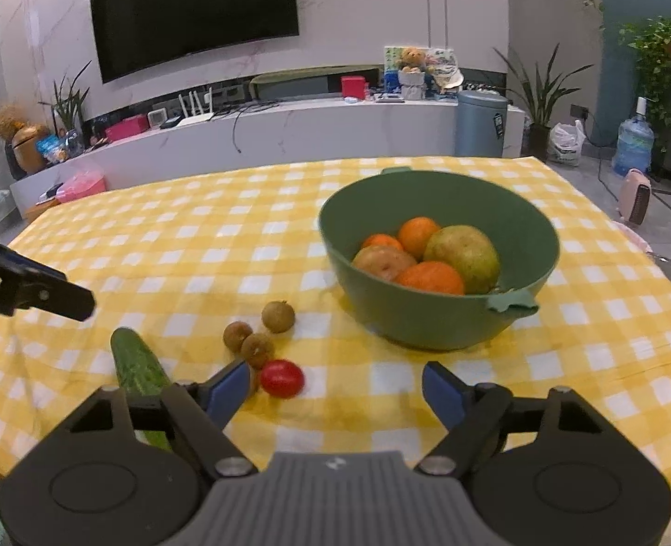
quick check: pixel (64,408) or pixel (81,355) closer to cam? Pixel (64,408)
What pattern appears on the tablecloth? Yellow and white gingham check
So how far away from us is the cherry tomato at pixel (282,378) in this picture? Round it. 9in
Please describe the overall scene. A dark gripper reaches over a table covered with a checked cloth, on which there are a cucumber, a small red tomato, several small round brown fruits and a green bowl of larger fruit. Behind the table, a long pale ledge holds assorted household items beneath a wall-mounted screen. Potted plants and a large water bottle are also visible in the background.
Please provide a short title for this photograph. Robot Gripper Above a Produce Table
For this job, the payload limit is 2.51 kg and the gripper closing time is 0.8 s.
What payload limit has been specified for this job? The specified payload limit is 2.51 kg.
Quick check: how far is the cherry tomato at pixel (282,378) from pixel (294,57)? Round it. 74in
